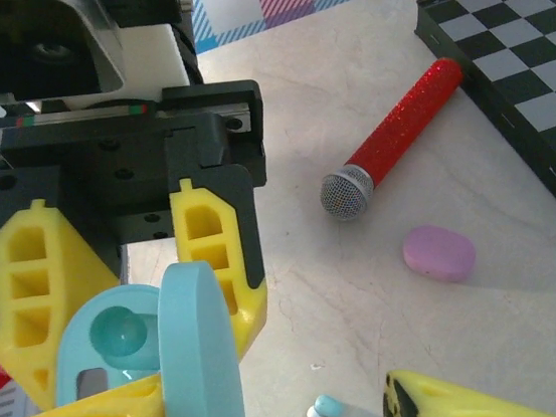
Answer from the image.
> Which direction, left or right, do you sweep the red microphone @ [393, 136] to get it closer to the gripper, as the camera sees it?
left
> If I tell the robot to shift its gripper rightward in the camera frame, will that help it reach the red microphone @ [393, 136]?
yes
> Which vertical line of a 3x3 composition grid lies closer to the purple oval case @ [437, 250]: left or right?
right
